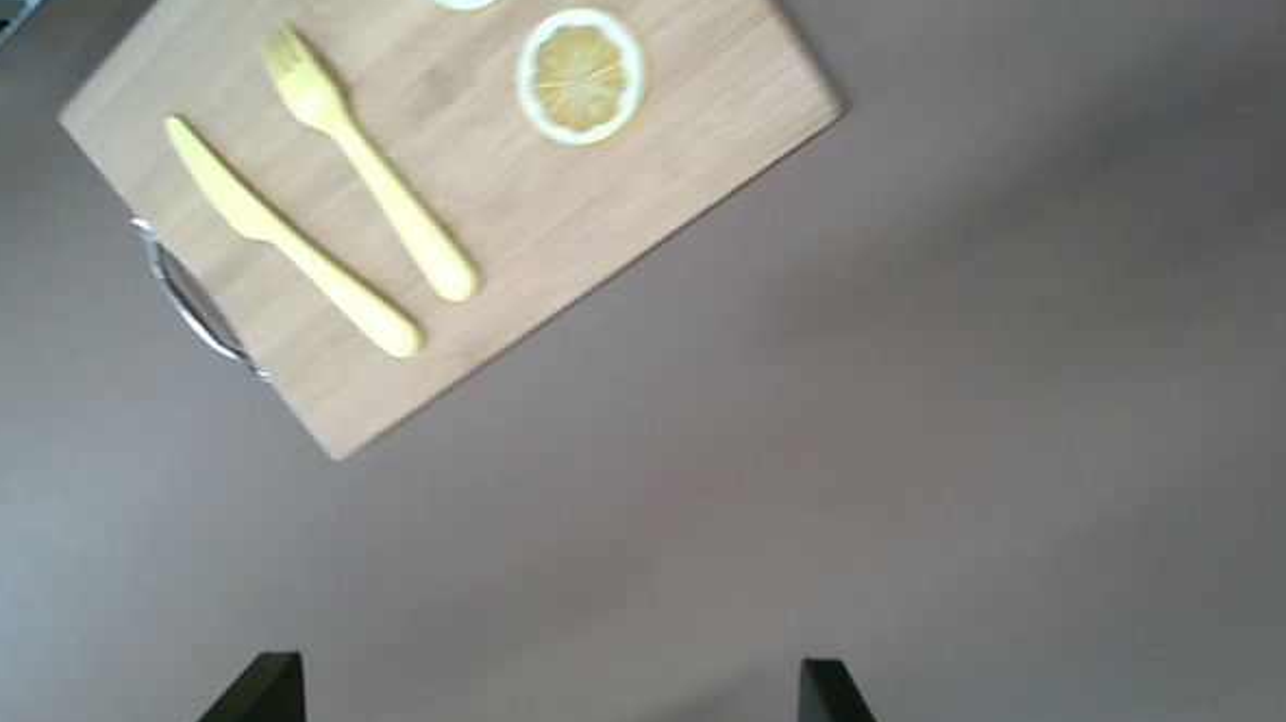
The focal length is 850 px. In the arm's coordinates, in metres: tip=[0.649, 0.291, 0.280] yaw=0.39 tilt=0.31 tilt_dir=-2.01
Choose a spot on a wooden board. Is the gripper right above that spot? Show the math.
Wooden board: pixel (549, 214)
Going straight down, the gripper lands at: (715, 313)
Gap right in the image ~ -0.080 m
Gap up in the image ~ 0.049 m
Image right, in the arm's axes = (cos(yaw), sin(yaw)) = (cos(0.39), sin(0.39)) = (0.925, 0.380)
Image up, in the arm's axes = (-sin(yaw), cos(yaw)) = (-0.380, 0.925)
Move = gap right * image right + gap up * image up = -0.080 * (0.925, 0.380) + 0.049 * (-0.380, 0.925) = (-0.093, 0.015) m
Target = tip + move = (0.649, 0.291) + (-0.093, 0.015) = (0.556, 0.306) m
Length of the move = sqrt((-0.093)**2 + 0.015**2) = 0.094 m
Lined up (within 0.02 m)? 0.094 >= 0.02, so no
